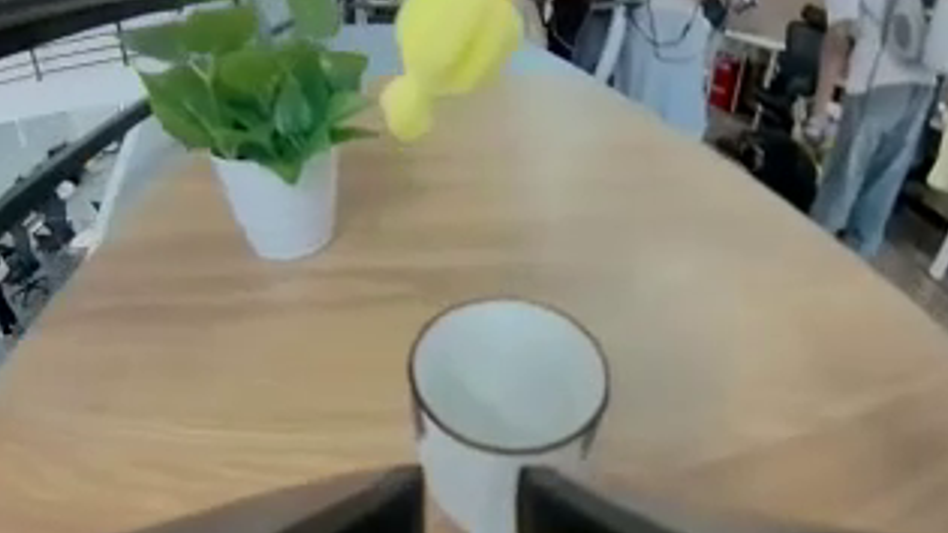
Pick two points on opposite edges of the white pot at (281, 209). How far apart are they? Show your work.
Physical size ≈ 9.0 cm
Opposite edges: (231, 213), (336, 202)
Apparent size = √((336 − 231)² + (213 − 202)²) = 106 px
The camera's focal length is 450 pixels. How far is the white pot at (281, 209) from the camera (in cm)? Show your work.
Distance from the camera = focal length × physical size / apparent size = 450 × 9.0 / 106 = 38.2 cm
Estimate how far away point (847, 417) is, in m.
0.253
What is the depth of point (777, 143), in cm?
208.7
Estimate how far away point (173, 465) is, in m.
0.219
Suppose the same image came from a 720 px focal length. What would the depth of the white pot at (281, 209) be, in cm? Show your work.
Distance from the camera = focal length × physical size / apparent size = 720 × 9.0 / 106 = 61.1 cm
